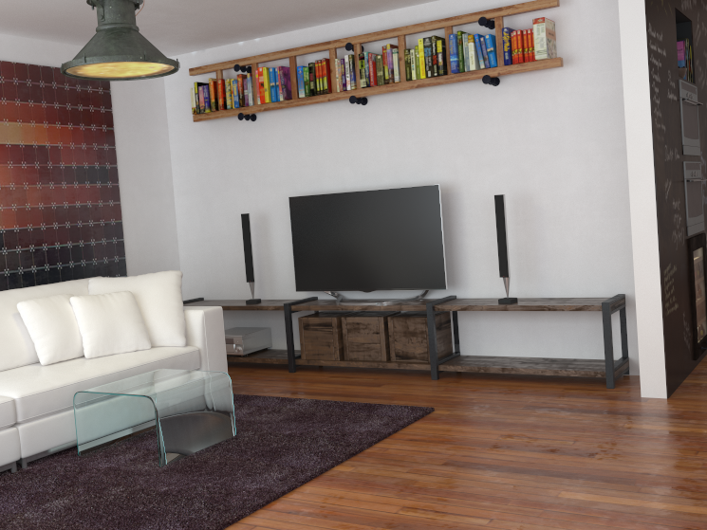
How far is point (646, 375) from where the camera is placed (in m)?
4.62

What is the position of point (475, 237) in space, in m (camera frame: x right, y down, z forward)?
(0.82, -0.19, 5.65)

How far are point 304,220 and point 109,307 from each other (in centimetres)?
169

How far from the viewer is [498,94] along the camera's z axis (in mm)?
5467

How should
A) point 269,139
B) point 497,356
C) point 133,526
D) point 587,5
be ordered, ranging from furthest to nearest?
point 269,139
point 497,356
point 587,5
point 133,526

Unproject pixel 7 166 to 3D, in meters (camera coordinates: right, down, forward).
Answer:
(-2.33, -0.67, 5.69)

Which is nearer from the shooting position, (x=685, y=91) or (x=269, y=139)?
(x=685, y=91)

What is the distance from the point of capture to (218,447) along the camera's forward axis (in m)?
4.23

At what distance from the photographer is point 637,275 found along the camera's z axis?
15.1ft

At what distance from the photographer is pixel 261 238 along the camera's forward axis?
661 cm

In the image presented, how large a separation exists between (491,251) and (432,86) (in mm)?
1170

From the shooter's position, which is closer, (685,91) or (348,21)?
(685,91)

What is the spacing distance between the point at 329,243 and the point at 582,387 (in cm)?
206

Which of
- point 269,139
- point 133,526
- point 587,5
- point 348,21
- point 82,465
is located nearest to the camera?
point 133,526

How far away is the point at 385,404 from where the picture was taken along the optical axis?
191 inches

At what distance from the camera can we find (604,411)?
440 centimetres

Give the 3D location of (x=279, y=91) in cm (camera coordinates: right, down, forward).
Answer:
(-54, -128, 617)

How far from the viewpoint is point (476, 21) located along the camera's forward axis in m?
5.35

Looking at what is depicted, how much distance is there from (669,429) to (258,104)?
148 inches

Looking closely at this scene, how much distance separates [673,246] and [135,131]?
13.6 ft

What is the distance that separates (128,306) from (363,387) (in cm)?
156

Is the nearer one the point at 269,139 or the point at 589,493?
the point at 589,493

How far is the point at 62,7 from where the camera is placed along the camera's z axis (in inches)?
201
